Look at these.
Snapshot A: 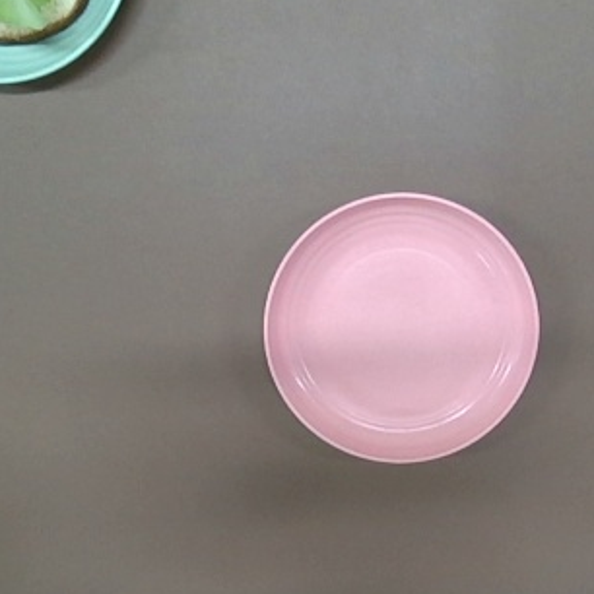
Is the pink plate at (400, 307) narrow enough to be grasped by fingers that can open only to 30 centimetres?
yes
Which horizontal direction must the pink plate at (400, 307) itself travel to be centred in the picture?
left
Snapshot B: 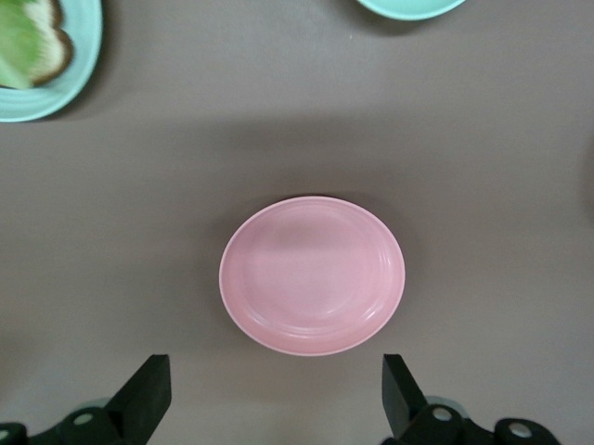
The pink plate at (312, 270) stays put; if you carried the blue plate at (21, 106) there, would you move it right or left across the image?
right
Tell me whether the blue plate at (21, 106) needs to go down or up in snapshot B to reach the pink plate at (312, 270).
down
